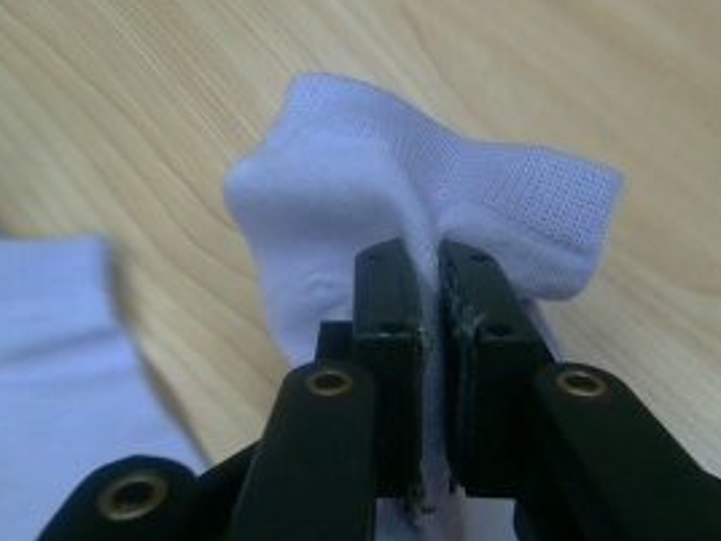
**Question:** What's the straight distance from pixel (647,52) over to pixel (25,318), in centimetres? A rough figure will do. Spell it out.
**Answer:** Twenty-one centimetres.

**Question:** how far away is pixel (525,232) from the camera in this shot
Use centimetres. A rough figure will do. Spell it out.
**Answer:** Ten centimetres.

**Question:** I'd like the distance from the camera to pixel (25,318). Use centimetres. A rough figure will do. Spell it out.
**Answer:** Sixteen centimetres.

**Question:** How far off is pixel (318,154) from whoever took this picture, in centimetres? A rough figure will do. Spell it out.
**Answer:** Ten centimetres.

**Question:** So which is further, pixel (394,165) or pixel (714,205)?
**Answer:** Pixel (714,205).

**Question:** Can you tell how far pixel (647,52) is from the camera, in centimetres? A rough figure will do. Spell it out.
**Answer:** Twenty centimetres.

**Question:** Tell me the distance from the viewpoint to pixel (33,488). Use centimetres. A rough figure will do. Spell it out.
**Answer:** Fifteen centimetres.

